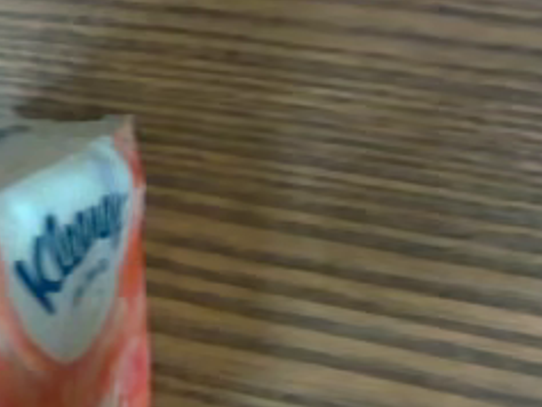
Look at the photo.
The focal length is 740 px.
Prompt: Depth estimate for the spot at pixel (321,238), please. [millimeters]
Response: It's roughly 120 mm from the lens.

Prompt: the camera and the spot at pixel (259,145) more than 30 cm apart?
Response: No.

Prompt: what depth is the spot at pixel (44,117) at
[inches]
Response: Close to 4.7 in.

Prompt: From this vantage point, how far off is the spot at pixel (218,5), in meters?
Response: I'd say 0.112 m.

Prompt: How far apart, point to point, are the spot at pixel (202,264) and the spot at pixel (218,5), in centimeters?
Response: ~4.1 cm

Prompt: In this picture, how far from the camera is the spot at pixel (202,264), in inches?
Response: Close to 4.9 in.

